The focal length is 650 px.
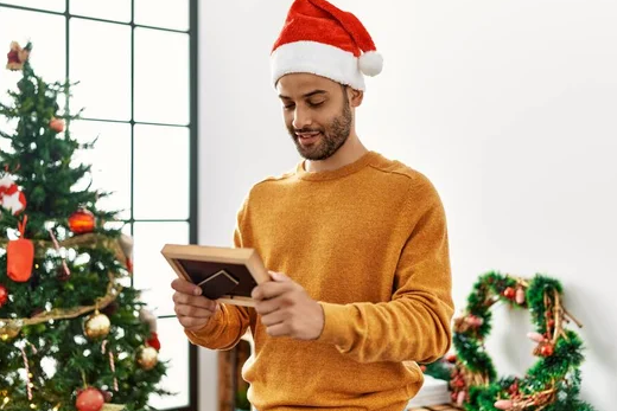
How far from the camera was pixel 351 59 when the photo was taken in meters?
1.30

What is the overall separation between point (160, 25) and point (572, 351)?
2.23m

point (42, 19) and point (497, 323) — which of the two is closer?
point (497, 323)

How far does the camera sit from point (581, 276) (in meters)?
2.02

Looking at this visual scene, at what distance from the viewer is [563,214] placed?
2083 mm

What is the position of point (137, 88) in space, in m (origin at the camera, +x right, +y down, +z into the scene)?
(-0.78, -0.53, 2.99)

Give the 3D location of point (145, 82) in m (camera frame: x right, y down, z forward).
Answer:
(-0.75, -0.56, 3.01)

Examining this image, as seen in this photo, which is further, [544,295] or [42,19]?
[42,19]

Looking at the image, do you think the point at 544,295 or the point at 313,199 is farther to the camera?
the point at 544,295

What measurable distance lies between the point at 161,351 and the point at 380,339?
221 cm

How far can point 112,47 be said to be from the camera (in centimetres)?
294

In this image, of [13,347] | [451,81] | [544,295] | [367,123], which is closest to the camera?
[13,347]

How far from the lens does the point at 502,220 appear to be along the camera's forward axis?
7.54 feet

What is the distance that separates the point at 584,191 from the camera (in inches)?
79.4

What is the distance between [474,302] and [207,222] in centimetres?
134

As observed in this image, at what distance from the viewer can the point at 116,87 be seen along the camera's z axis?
294cm

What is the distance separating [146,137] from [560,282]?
1.89 m

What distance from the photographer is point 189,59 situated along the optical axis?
10.1 feet

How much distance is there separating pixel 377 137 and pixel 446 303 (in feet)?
6.03

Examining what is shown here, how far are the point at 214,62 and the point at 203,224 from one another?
2.52ft

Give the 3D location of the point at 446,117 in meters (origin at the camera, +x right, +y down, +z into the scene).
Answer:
(0.53, -0.34, 2.52)

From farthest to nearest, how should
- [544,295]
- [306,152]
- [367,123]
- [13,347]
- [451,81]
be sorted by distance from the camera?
[367,123], [451,81], [544,295], [13,347], [306,152]

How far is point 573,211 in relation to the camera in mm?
2048
